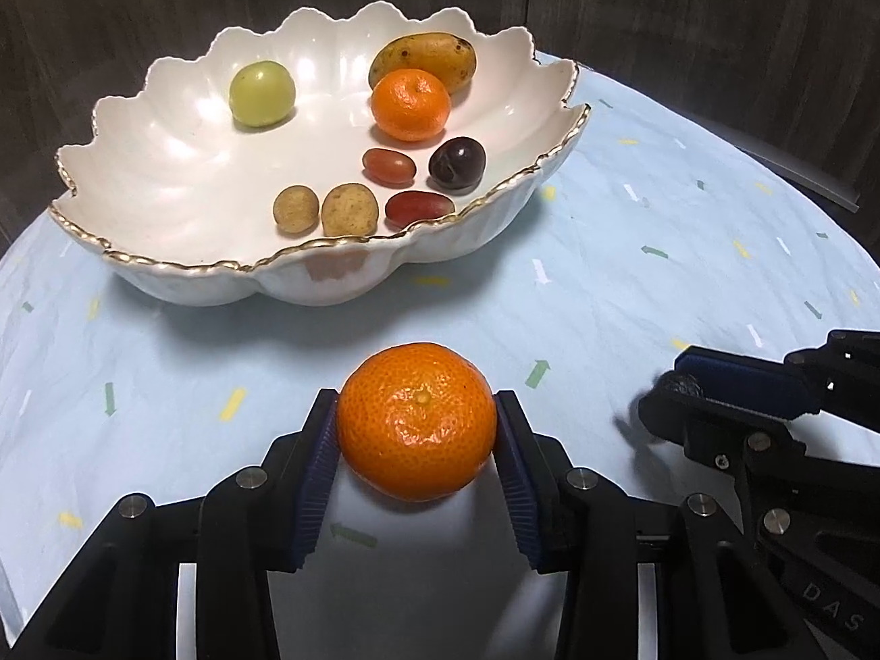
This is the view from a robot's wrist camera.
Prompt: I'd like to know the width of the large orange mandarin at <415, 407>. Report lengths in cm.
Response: 4.1 centimetres

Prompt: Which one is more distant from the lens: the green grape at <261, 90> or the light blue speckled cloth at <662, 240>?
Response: the green grape

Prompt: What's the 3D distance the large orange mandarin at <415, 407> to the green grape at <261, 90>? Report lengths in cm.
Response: 23.3 centimetres

